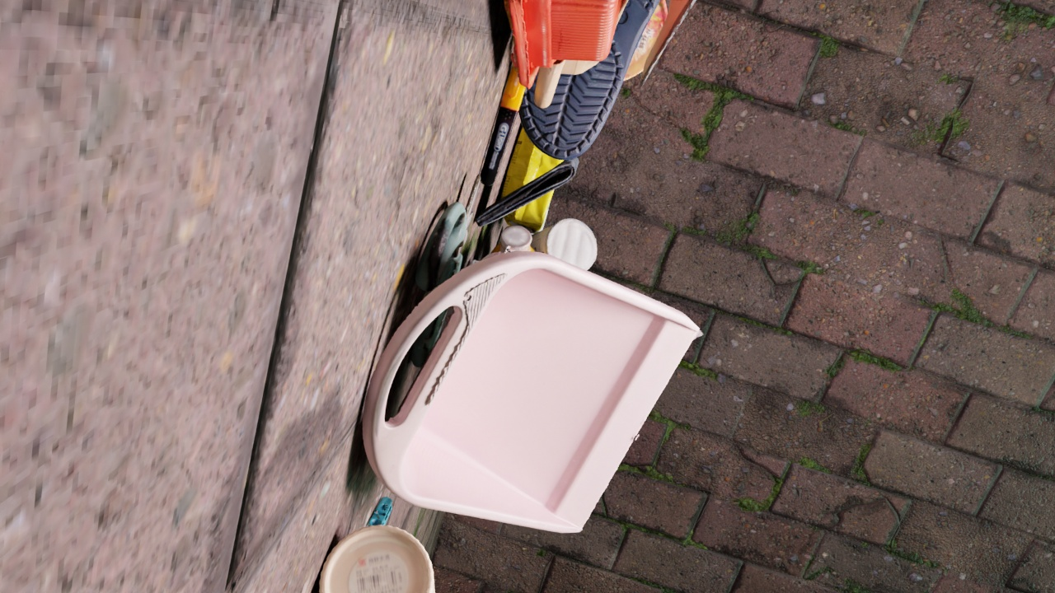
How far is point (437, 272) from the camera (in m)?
0.59
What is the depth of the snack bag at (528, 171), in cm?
107.8
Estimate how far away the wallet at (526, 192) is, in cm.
82.3
